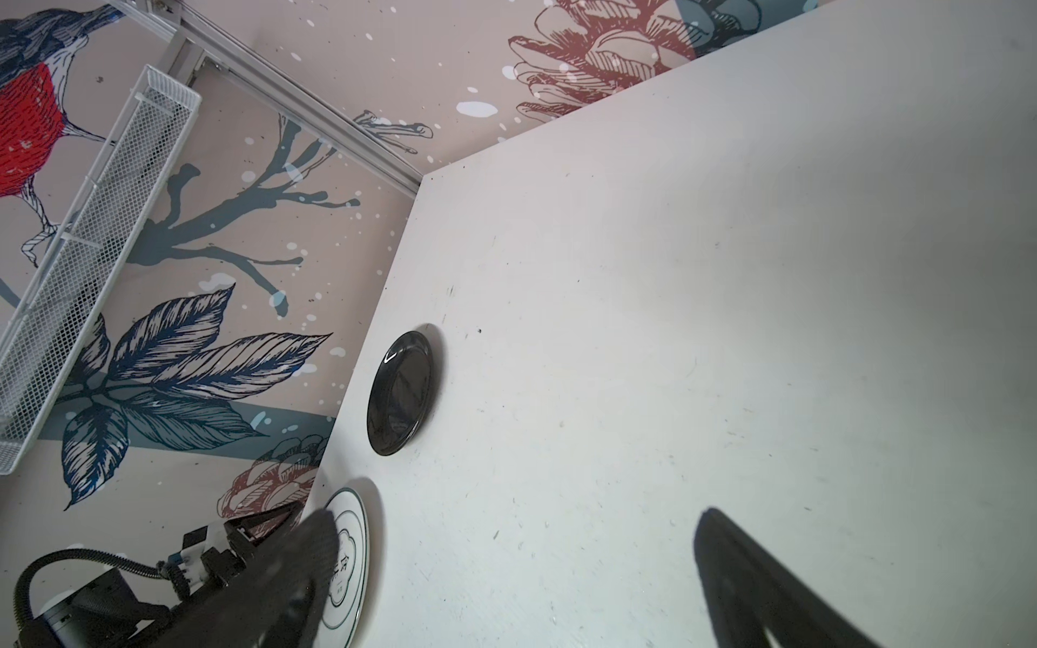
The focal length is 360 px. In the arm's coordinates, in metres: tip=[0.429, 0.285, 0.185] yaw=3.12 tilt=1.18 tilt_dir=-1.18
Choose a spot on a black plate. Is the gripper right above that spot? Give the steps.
Black plate: at (401, 390)
Going straight down, the gripper lands at: (726, 537)
Gap right in the image ≈ -0.346 m
Gap up in the image ≈ 0.168 m
Image right, in the arm's axes = (cos(yaw), sin(yaw)) = (cos(3.12), sin(3.12)) = (-1.000, 0.022)
Image up, in the arm's axes = (-sin(yaw), cos(yaw)) = (-0.022, -1.000)
Move = gap right · image right + gap up · image up = -0.346 · (-1.000, 0.022) + 0.168 · (-0.022, -1.000) = (0.342, -0.176) m
Goal = tip + move = (0.429, 0.285) + (0.342, -0.176) = (0.771, 0.109) m
Distance to move = √(0.342² + (-0.176)²) = 0.385 m
Lined up (within 0.02 m)? 0.385 ≥ 0.02, so no
